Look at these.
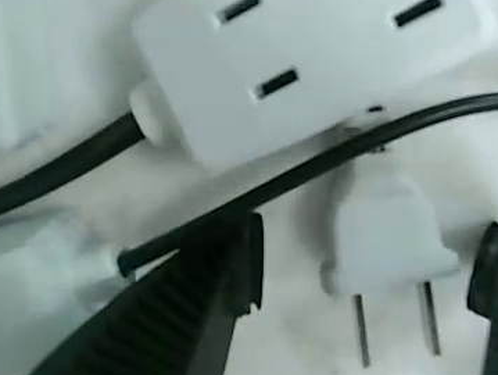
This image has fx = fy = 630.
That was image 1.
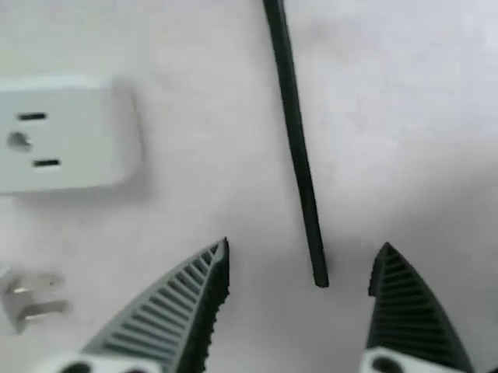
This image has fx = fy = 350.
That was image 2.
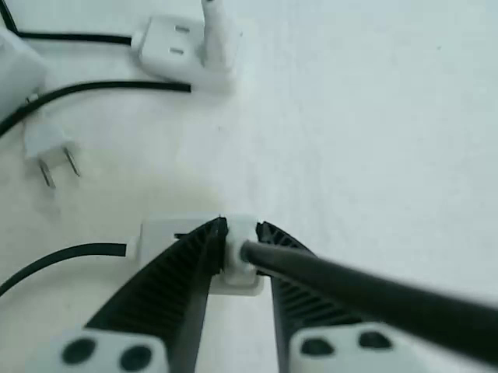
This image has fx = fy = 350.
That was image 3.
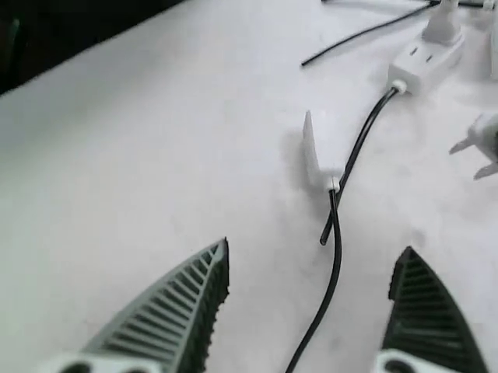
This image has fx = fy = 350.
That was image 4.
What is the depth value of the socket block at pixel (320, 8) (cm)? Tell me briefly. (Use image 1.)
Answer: It's roughly 9.3 centimeters from the lens.
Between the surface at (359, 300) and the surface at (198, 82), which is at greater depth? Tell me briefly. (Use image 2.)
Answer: The surface at (359, 300).
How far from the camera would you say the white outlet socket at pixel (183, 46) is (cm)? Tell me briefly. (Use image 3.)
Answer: 19.1 centimeters from the camera.
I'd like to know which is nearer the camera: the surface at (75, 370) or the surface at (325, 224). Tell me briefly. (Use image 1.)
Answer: the surface at (75, 370)
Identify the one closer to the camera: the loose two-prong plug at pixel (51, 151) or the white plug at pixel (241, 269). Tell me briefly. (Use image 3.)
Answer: The white plug, by the look of it.
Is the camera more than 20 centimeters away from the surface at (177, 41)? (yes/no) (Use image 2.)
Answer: no
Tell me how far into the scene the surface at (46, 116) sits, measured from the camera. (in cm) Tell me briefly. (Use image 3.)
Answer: Looks like 18.3 centimeters.
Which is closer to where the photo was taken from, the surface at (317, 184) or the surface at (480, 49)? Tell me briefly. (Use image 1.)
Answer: The closer one is the surface at (480, 49).
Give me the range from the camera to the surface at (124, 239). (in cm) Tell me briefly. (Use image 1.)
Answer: The camera is 13.0 centimeters from the surface at (124, 239).
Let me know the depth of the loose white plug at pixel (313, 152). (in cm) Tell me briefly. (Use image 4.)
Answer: Its depth is about 22.2 centimeters.
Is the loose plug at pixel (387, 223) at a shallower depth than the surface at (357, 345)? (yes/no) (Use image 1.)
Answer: yes
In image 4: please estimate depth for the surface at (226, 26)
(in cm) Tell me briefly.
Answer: Depth: 29.5 centimeters.
